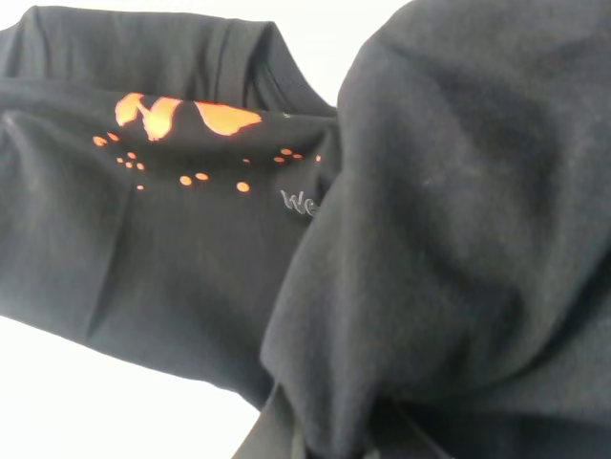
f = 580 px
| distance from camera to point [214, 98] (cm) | 29.1 |
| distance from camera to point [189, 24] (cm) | 29.7 |
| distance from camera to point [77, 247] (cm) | 28.7 |
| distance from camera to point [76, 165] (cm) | 29.5 |
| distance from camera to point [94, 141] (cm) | 29.7 |
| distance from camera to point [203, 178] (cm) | 28.6 |
